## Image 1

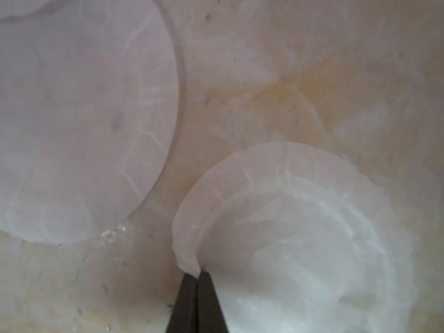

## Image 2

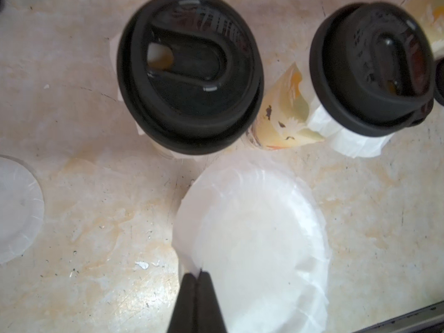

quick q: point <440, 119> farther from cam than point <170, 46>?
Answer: Yep
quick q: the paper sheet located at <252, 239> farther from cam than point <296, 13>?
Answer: Nope
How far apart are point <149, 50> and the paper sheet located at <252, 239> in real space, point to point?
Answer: Somewhere around 10.1 cm.
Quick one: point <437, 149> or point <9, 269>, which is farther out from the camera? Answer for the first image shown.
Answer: Probably point <437, 149>.
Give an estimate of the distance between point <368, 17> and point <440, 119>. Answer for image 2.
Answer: It's about 42.9 cm.
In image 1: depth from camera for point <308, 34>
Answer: Approximately 9.2 cm.
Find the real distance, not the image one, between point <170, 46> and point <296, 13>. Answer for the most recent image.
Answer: About 35.0 cm, straight-line.
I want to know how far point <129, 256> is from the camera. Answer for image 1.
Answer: Roughly 9.2 cm from the viewpoint.
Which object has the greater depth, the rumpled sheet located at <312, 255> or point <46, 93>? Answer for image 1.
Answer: The rumpled sheet located at <312, 255> is the more distant one.
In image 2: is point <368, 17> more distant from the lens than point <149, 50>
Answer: Yep
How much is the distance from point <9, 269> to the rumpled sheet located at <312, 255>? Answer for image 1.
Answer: roughly 13.9 cm
